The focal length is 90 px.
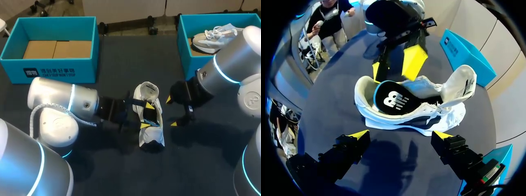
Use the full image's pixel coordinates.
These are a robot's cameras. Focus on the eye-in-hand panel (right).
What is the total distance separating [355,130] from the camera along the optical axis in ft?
0.62

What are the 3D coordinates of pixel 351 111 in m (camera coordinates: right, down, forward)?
(-0.138, 0.031, 0.210)

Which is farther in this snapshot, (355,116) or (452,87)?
(355,116)

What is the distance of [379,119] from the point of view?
14.5 cm

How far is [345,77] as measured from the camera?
0.26m

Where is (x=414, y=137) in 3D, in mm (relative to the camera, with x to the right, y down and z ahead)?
(33, 94, 204)

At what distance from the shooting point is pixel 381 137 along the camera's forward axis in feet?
0.64

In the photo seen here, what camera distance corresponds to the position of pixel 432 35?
1.918 ft

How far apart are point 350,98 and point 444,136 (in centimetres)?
25.2

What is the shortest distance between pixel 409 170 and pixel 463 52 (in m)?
0.49

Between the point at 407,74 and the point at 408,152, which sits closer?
the point at 407,74

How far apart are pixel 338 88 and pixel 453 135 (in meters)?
0.40

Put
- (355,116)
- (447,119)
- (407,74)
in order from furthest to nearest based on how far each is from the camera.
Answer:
(355,116)
(447,119)
(407,74)

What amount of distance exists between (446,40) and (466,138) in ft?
1.85

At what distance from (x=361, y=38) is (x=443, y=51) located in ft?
1.77

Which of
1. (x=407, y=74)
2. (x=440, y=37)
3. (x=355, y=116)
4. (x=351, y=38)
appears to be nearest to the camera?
(x=407, y=74)

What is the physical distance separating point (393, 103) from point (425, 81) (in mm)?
73

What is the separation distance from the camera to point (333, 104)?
20.8cm

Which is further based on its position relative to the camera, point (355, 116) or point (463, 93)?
point (355, 116)

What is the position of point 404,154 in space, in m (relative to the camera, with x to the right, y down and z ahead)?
(0.008, 0.133, 0.181)

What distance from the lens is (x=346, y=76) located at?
0.852ft

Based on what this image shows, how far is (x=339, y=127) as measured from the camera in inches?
7.21

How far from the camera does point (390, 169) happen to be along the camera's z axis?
6.26 inches
